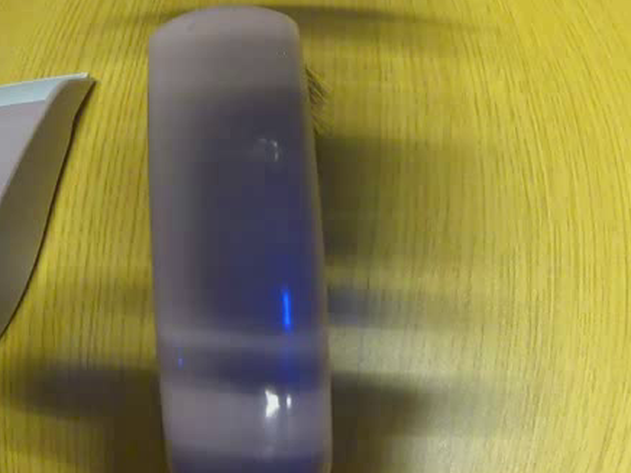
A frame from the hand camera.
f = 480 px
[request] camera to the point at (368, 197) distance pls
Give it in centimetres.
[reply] 13.9 centimetres
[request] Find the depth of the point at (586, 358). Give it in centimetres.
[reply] 13.4 centimetres
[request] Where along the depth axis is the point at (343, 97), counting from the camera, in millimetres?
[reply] 144 millimetres
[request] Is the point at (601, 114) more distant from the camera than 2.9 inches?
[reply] yes
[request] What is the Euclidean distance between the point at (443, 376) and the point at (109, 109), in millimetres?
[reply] 147 millimetres
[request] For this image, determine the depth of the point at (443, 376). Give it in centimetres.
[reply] 13.1 centimetres
